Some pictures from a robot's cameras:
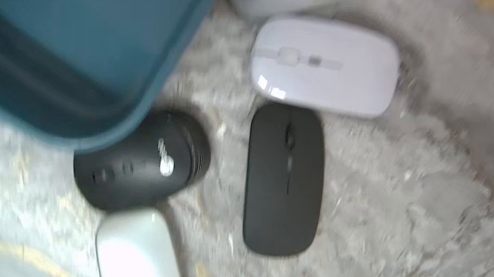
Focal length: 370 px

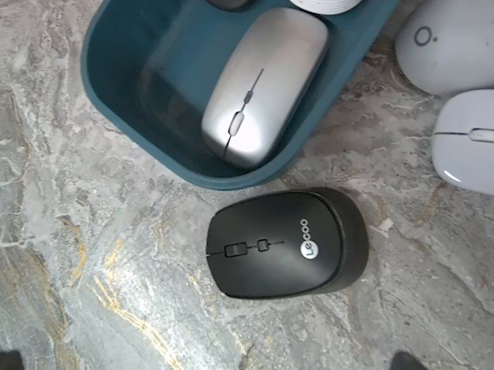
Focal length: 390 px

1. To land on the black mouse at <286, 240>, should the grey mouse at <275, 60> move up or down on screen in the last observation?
down
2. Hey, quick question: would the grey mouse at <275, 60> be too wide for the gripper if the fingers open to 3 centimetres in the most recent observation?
yes
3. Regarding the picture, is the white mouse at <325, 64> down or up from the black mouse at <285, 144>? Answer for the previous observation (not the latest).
up
